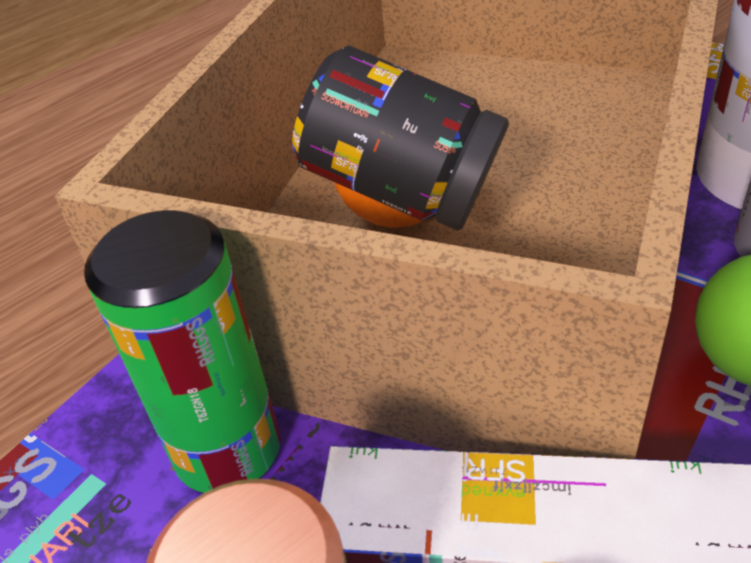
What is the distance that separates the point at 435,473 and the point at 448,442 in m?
0.046

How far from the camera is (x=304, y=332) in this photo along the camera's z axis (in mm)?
357

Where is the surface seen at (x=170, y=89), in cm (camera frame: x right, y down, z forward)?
(-10.6, -9.9, 41.2)

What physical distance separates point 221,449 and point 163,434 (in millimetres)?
25

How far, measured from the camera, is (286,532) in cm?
21.1

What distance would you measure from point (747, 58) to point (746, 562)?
0.898ft

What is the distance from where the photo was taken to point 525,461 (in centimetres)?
33.2

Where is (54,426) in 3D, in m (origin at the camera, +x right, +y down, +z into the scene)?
(-0.166, 0.075, 0.413)

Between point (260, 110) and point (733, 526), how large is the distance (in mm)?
339

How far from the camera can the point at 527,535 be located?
0.308 metres

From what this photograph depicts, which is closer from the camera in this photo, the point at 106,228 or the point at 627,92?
the point at 106,228

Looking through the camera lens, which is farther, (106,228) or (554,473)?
(106,228)

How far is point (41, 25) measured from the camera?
276.3 centimetres

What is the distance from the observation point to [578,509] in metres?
0.314

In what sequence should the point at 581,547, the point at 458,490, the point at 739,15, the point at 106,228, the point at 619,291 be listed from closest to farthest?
1. the point at 619,291
2. the point at 581,547
3. the point at 458,490
4. the point at 106,228
5. the point at 739,15

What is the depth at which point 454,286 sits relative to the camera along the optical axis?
30.3 cm

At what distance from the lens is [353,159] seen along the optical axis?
383 millimetres
